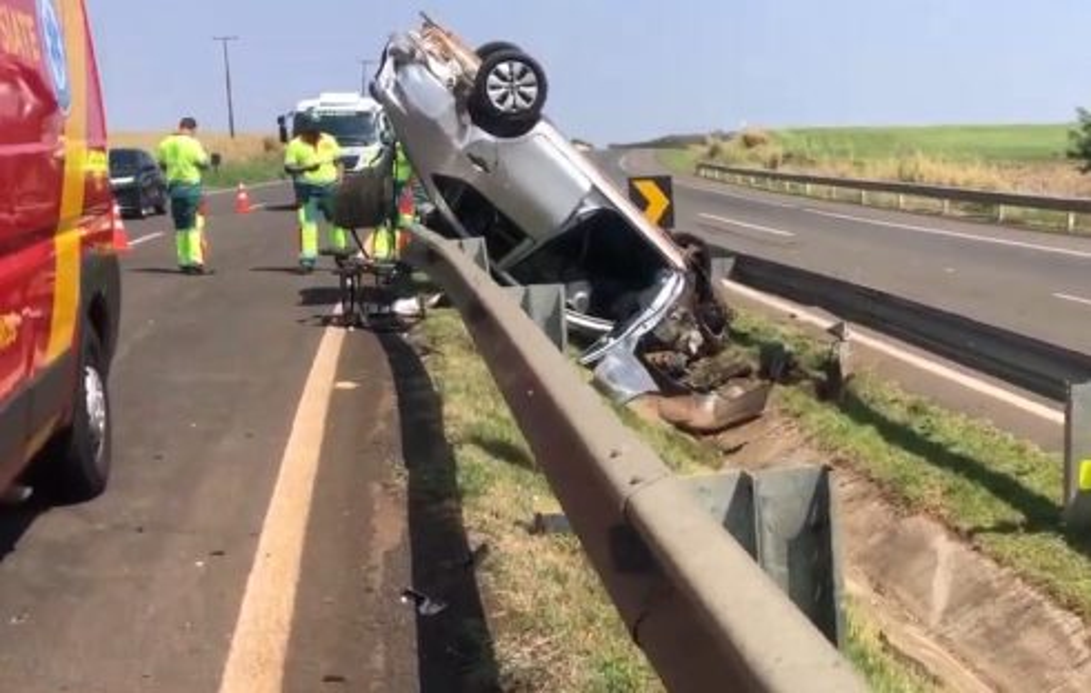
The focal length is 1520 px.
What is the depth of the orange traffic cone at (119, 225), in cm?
711.5
